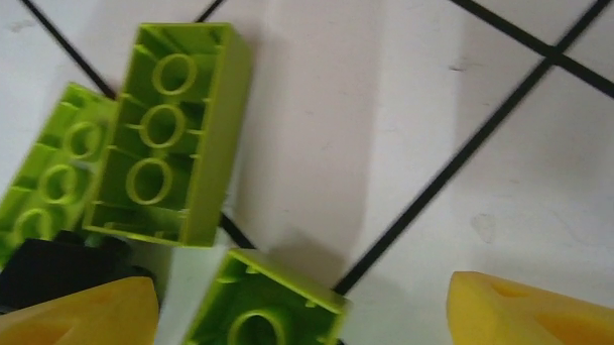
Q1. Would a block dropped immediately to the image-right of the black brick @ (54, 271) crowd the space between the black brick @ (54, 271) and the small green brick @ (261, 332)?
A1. yes

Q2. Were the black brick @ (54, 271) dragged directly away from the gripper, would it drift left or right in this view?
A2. left

